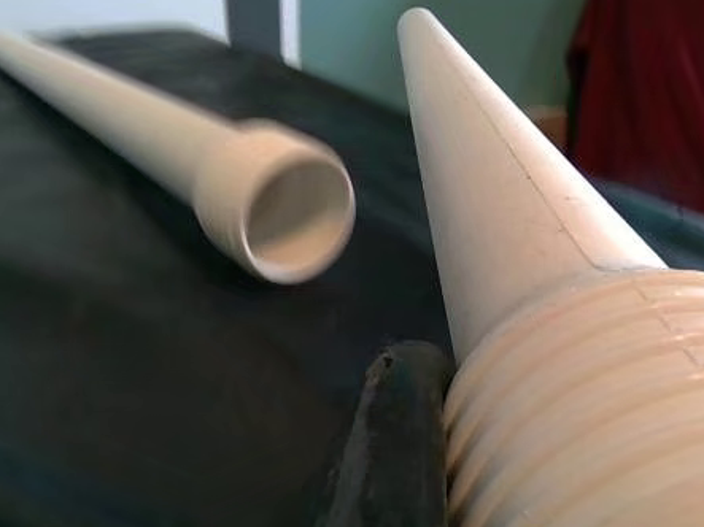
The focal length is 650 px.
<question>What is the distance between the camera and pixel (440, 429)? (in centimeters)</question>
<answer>6.6 cm</answer>
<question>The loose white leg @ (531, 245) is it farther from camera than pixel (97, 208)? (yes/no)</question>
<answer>no</answer>
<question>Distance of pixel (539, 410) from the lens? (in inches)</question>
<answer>2.4 in</answer>
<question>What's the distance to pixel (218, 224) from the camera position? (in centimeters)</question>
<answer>21.1 cm</answer>
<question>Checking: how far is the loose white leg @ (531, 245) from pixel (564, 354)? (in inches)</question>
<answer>1.2 in</answer>
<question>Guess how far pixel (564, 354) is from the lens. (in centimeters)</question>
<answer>6.3 cm</answer>
